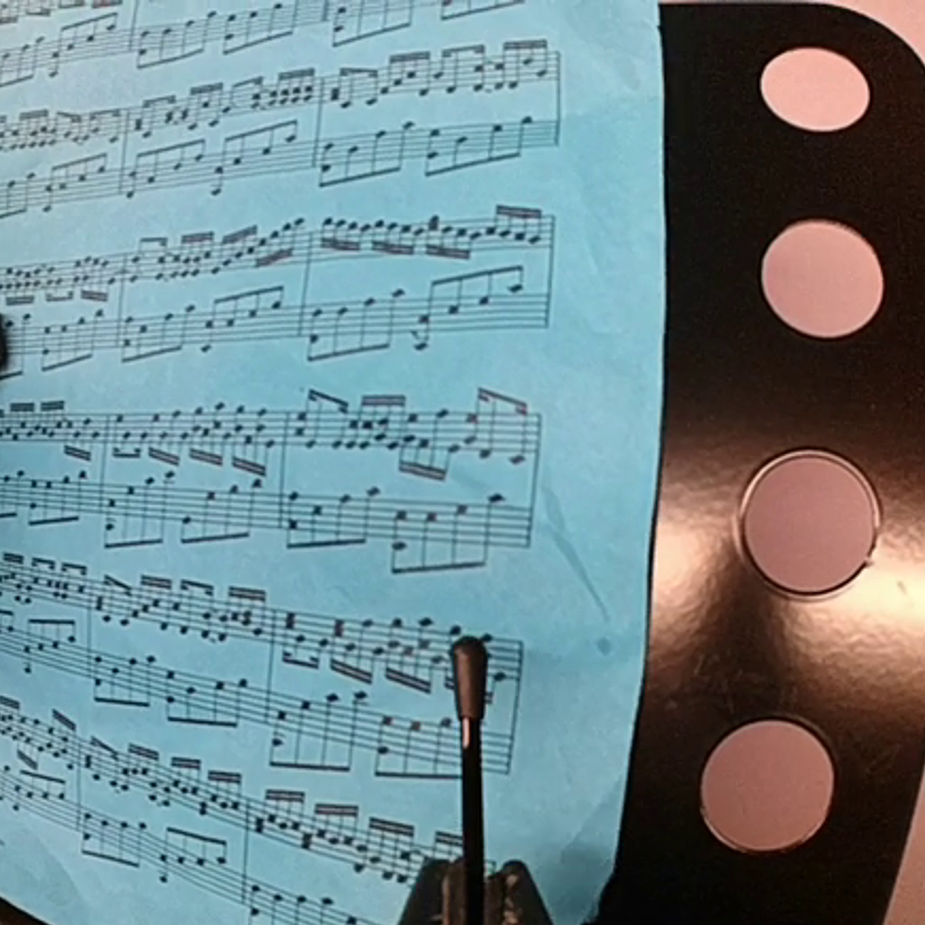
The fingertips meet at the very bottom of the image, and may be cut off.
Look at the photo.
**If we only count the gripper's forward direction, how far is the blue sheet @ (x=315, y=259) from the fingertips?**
Roughly 8.5 cm

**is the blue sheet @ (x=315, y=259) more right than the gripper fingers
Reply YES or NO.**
NO

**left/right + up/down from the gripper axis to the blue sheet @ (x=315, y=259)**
Left 3.2 cm, up 7.7 cm

